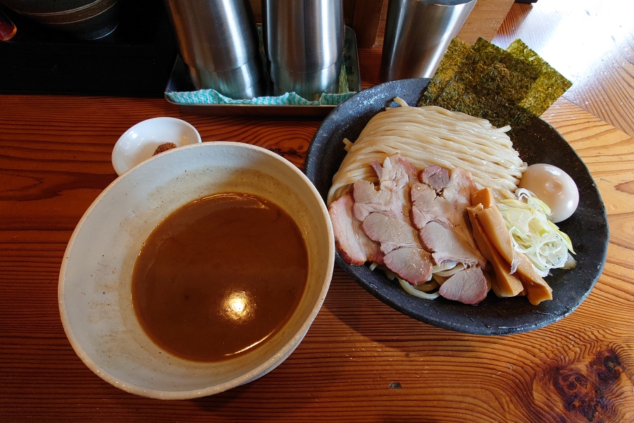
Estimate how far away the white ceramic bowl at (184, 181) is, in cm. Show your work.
Edges: (59, 270), (332, 270)
Real span ≈ 16.6 cm
Span in pixels = 332 − 59 = 273 px
Focal length ≈ 400 px
Depth = focal length × real span ÷ span in pixels = 400 × 16.6 ÷ 273 = 24.3 cm
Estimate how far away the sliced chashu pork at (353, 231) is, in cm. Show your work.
Edges: (341, 195), (378, 264)
Real span ≈ 6.1 cm
Span in pixels = √((378 − 341)² + (264 − 195)²) = 78 px
Depth = focal length × real span ÷ span in pixels = 400 × 6.1 ÷ 78 = 31.3 cm
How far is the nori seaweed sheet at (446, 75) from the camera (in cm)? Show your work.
Edges: (463, 41), (428, 105)
Real span ≈ 7.2 cm
Span in pixels = √((463 − 428)² + (105 − 41)²) = 73 px
Depth = focal length × real span ÷ span in pixels = 400 × 7.2 ÷ 73 = 39.5 cm
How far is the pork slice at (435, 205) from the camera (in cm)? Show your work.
Edges: (419, 182), (419, 229)
Real span ≈ 4.0 cm
Span in pixels = 229 − 182 = 47 px
Depth = focal length × real span ÷ span in pixels = 400 × 4.0 ÷ 47 = 34.0 cm
